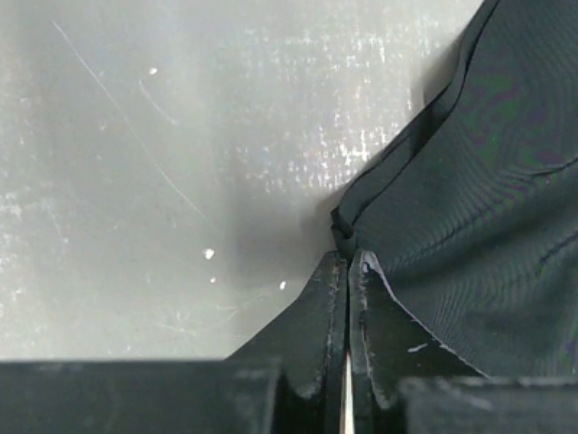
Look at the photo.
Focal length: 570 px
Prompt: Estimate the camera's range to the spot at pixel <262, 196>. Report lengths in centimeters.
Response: 14.3 centimeters or so.

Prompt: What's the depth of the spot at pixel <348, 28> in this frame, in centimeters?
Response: Estimated at 13.7 centimeters.

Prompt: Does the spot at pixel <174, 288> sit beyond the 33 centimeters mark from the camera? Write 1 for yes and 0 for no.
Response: 0

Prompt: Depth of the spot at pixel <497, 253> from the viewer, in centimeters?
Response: Depth: 15.8 centimeters.

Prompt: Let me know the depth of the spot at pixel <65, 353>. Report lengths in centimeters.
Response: I'd estimate 14.1 centimeters.

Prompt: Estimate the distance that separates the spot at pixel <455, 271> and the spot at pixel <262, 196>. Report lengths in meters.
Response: It's about 0.059 meters.

